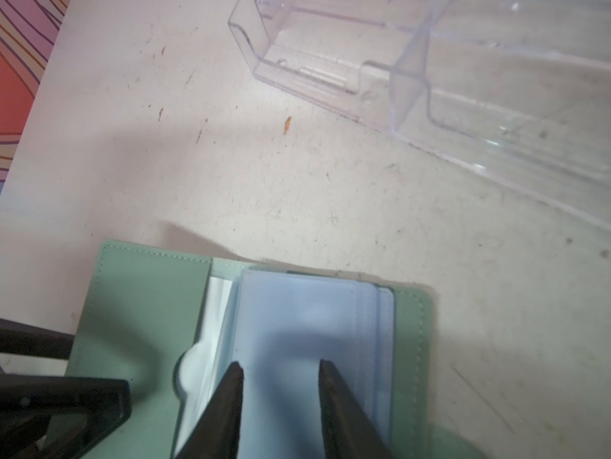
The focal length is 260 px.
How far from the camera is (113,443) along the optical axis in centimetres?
10.4

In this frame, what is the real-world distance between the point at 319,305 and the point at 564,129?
101 mm

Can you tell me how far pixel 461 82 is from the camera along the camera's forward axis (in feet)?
0.365

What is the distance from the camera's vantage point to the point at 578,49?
0.099 meters

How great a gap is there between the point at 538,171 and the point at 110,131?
0.297m

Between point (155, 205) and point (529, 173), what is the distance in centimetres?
19.8

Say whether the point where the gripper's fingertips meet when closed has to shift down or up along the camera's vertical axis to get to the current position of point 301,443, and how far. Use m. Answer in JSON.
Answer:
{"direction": "down", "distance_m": 0.026}

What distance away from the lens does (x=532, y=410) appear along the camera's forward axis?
83 mm

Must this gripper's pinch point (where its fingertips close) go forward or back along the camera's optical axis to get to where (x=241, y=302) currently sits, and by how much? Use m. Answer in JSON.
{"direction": "forward", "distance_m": 0.022}

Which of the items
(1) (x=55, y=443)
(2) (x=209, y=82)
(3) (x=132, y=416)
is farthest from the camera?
(2) (x=209, y=82)

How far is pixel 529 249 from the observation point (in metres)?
0.092

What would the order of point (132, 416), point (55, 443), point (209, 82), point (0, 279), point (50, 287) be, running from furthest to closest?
point (0, 279), point (50, 287), point (209, 82), point (132, 416), point (55, 443)

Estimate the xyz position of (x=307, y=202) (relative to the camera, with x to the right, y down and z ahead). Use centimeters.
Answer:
(0.0, -1.2, 12.6)

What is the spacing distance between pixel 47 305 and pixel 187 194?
177 mm

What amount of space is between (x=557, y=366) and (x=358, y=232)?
2.72 inches

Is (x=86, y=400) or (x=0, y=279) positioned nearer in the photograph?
(x=86, y=400)

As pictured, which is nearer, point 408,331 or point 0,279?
point 408,331

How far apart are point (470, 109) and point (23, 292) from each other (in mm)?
380

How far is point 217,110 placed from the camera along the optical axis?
167mm

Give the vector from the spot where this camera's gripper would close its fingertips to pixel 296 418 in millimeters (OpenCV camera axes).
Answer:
(8, 18, 6)

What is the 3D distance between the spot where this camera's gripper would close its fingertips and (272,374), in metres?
0.012

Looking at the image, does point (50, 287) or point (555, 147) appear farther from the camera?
point (50, 287)

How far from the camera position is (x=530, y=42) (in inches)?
4.15

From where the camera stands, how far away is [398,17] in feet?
0.425

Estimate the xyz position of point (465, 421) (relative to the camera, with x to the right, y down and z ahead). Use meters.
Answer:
(0.050, 0.057, 0.087)

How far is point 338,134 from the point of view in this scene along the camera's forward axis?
12.8 centimetres

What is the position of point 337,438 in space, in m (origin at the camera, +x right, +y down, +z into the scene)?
(0.008, 0.054, 0.072)
